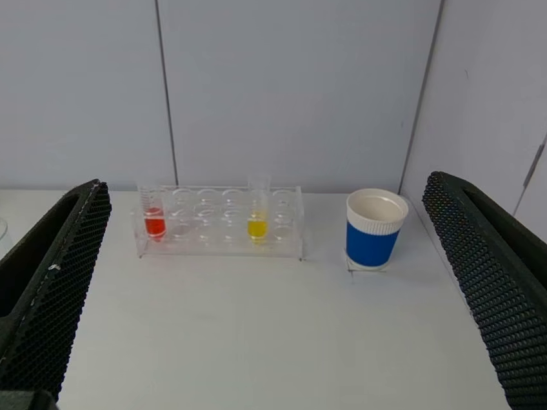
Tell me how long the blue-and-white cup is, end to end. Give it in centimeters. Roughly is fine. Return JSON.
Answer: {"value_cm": 11}
